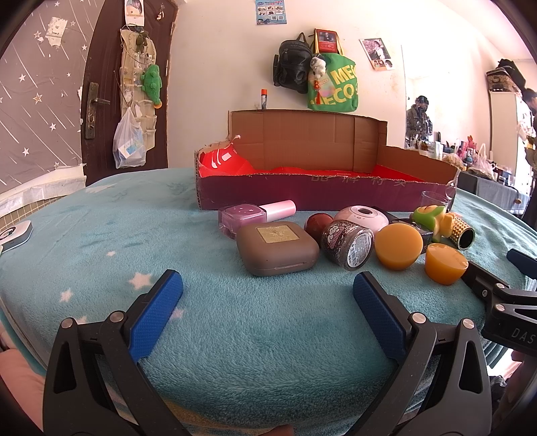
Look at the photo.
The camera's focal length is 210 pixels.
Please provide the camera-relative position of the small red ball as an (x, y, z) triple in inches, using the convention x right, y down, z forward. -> [1.5, 0.3, 6.0]
